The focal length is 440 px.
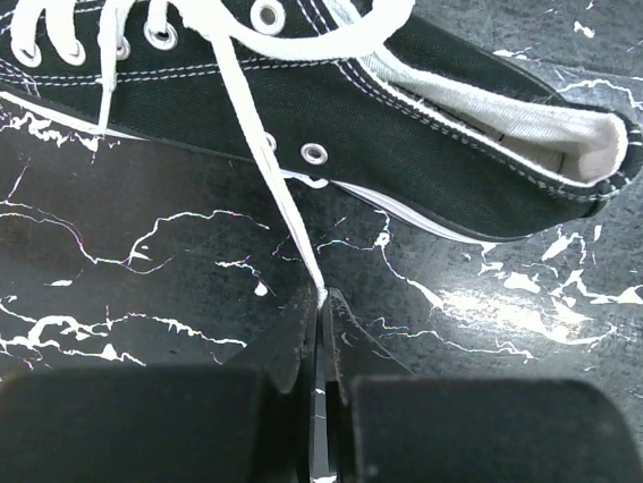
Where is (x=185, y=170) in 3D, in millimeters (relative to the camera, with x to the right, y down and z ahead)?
(-58, -30, 190)

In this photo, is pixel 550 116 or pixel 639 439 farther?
pixel 639 439

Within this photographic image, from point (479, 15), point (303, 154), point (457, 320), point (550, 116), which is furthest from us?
point (457, 320)

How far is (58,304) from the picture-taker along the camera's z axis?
8.27 inches

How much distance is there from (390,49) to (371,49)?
0.042 ft

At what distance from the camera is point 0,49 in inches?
5.66

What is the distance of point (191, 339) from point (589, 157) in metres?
0.174

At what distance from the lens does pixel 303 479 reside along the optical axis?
2.95 inches

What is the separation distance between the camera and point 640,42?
6.32 inches

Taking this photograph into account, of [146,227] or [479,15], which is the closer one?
[479,15]

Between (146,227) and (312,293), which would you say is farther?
(146,227)

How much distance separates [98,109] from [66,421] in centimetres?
14.9

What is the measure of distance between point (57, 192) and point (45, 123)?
0.030 meters

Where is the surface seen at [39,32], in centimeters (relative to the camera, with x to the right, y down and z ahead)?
(-8.7, -6.4, 13.5)

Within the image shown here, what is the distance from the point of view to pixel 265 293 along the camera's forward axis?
197mm

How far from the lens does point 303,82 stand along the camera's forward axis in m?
0.125

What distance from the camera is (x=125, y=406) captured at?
0.107ft

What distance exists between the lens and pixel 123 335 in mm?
209

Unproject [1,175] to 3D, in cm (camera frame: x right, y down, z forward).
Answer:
(-14.5, -3.0, 20.1)

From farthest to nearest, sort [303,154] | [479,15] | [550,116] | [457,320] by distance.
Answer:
[457,320] → [479,15] → [303,154] → [550,116]

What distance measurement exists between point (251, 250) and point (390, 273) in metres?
0.061

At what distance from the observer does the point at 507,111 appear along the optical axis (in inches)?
4.58

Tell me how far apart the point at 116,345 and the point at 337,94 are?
16.1cm
